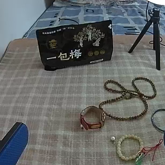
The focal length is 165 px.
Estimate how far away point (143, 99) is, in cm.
42.3
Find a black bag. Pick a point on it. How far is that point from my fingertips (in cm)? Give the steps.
Where the fingertips would meet: at (93, 121), depth: about 13.1 cm
Black bag: at (75, 48), depth: about 51.2 cm
Forward = object depth - fingertip depth = 51.2 - 13.1 = 38.1 cm
Right of the fingertips: about -6.0 cm
Down from the fingertips: about -12.9 cm
Straight-line distance = sqrt(forward^2 + right^2 + down^2) = sqrt(38.1^2 + (-6.0)^2 + (-12.9)^2) = 40.7 cm
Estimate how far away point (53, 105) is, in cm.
41.4
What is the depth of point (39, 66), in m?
0.55
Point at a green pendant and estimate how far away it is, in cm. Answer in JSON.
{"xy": [144, 153], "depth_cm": 30.5}
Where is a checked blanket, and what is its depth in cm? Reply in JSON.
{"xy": [40, 101], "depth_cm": 42.1}
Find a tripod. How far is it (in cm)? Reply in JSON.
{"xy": [156, 16], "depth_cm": 48.3}
